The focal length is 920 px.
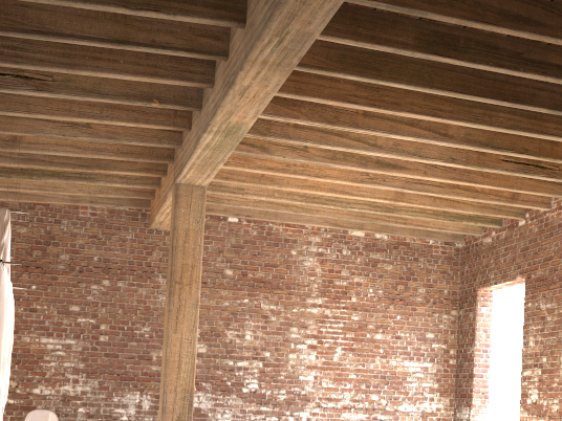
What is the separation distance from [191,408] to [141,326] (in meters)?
2.81

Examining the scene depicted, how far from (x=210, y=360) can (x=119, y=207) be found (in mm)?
2133

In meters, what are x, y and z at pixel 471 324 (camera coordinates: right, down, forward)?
(2.47, 1.46, 11.85)

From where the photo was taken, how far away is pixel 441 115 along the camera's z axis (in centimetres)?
748

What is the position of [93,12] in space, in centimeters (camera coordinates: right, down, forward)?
(-118, -124, 636)

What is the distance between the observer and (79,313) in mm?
11170

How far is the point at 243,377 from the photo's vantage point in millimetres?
11469

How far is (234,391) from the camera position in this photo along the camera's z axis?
11.4 meters

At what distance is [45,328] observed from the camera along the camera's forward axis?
1105cm

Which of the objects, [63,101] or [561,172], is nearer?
[63,101]

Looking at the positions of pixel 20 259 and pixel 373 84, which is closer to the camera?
pixel 373 84

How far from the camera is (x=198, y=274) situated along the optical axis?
8.92 m

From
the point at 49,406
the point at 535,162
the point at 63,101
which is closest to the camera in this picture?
the point at 63,101

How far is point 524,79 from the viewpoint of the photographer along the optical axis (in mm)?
7044

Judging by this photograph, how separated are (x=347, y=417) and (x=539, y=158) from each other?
15.8ft

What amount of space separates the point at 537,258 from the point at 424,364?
2487 millimetres

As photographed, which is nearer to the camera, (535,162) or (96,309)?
(535,162)

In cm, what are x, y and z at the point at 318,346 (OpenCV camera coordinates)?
(47, 172, 1176)

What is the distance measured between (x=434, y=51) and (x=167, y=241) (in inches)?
237

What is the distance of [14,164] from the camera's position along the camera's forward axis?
31.3 feet

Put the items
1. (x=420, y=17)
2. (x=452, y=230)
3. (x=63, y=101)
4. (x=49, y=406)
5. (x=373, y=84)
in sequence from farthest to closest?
(x=452, y=230), (x=49, y=406), (x=63, y=101), (x=373, y=84), (x=420, y=17)

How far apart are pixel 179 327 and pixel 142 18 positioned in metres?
3.31

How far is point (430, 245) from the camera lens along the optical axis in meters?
12.4
